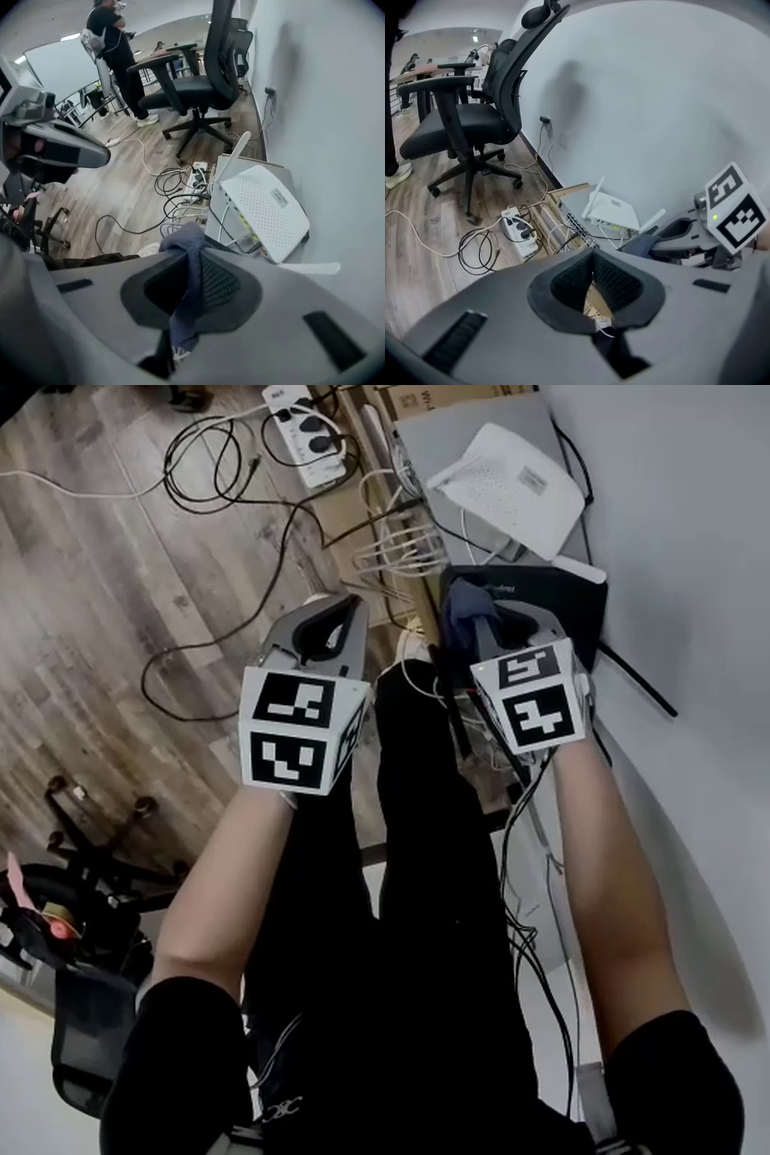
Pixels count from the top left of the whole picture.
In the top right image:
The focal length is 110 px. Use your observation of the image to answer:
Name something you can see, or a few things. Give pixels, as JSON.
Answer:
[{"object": "black office chair", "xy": [465, 113]}]

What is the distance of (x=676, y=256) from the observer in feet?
0.40

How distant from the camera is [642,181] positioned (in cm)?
39.9

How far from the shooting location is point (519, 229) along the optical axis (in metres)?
0.45

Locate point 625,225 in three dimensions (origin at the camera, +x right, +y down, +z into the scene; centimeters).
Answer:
(14.0, 9.9, 31.0)

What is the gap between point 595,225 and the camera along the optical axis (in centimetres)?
31.3

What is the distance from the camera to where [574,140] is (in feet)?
2.02

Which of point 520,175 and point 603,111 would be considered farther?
point 520,175

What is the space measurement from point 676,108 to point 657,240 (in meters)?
0.40

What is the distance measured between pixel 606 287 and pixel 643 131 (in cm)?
45.8

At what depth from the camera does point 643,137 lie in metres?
0.35

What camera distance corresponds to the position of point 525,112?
1.05m

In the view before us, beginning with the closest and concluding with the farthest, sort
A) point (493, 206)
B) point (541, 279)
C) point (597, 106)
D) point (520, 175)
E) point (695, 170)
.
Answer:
point (541, 279), point (695, 170), point (597, 106), point (493, 206), point (520, 175)

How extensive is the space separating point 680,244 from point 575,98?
29.38 inches

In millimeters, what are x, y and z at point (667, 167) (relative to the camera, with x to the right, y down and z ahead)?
(308, -89, 315)

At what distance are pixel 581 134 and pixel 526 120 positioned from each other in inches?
34.23

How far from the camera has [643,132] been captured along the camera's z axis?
0.34 metres

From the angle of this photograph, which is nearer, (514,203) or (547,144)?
(514,203)
